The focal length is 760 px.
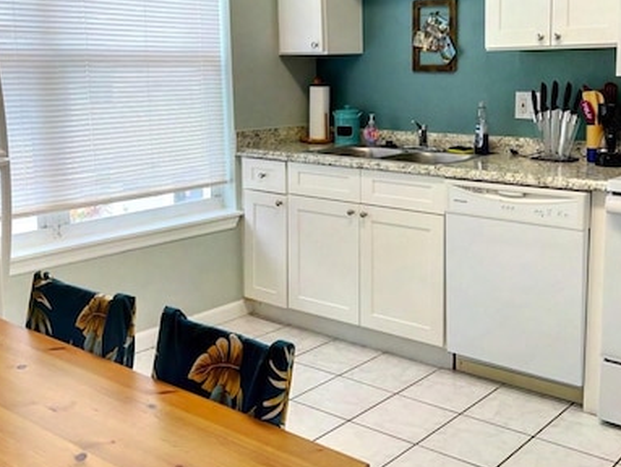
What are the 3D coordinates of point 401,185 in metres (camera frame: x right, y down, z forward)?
(0.41, -0.21, 3.39)

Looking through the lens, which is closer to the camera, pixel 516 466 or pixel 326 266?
pixel 516 466

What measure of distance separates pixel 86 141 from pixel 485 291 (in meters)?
1.86

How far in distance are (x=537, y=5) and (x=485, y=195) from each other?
849 mm

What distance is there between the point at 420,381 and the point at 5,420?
218 cm

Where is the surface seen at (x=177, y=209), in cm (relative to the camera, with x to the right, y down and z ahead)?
(-67, -12, 395)

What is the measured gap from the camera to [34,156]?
129 inches

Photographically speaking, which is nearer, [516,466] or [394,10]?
[516,466]

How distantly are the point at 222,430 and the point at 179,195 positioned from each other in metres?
2.70

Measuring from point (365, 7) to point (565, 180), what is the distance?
5.94 feet

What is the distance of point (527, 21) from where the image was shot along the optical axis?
3.16 meters

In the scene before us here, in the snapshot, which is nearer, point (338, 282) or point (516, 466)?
point (516, 466)

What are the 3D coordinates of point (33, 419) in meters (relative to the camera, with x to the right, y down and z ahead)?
(-0.49, 0.33, 1.43)

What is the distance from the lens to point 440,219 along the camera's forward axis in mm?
3269

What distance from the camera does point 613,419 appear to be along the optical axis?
2808 millimetres

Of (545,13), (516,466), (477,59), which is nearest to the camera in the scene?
(516,466)

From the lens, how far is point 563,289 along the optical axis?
2.91 m

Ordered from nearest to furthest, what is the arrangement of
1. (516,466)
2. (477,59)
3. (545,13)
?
(516,466) → (545,13) → (477,59)

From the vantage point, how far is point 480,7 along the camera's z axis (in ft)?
12.0

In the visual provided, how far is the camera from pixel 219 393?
1.59 metres

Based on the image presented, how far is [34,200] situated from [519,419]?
85.7 inches

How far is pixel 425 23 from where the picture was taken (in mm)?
3882

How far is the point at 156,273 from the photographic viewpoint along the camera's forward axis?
3828mm
